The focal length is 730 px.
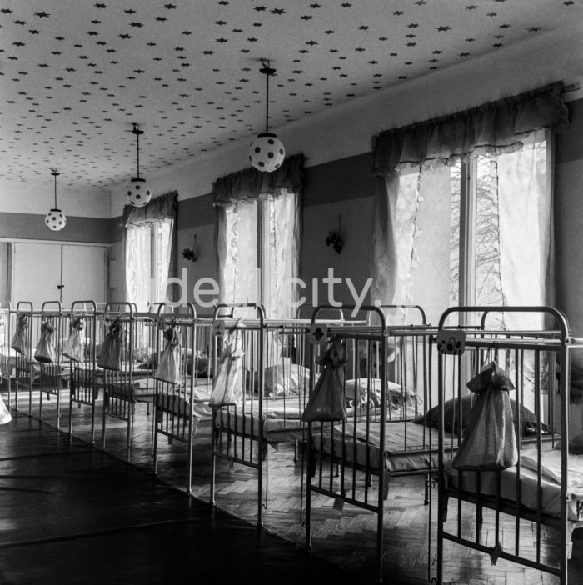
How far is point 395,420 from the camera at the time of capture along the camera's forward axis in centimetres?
425

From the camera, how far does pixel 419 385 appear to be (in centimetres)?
575

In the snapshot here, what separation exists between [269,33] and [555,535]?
11.2 feet

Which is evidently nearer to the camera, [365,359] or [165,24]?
[165,24]

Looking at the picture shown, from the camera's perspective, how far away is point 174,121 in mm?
7031

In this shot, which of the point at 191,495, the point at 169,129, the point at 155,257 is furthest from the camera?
the point at 155,257

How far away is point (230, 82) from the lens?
5.78 metres

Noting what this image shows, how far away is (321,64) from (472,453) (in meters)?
3.55

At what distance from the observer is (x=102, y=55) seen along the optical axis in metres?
5.18

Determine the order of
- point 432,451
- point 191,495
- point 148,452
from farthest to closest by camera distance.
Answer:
point 148,452 > point 191,495 > point 432,451

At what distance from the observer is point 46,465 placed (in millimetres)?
5016

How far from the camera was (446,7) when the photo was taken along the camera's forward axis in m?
4.30

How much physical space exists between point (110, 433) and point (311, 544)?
10.8 feet

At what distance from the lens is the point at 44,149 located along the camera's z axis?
8297mm

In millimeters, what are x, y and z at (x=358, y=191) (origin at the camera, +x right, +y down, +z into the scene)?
(573, -865, 6250)

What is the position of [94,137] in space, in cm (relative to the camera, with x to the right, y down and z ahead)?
(-206, -163, 766)

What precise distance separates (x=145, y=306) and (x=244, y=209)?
2774 millimetres

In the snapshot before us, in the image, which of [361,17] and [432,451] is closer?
[432,451]

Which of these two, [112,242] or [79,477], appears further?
[112,242]

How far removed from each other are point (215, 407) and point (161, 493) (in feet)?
2.16

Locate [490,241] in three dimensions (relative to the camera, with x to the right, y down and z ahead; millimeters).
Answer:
(1417, -364, 5191)

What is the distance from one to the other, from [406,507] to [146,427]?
3.11 m

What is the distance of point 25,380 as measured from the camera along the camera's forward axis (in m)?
7.71
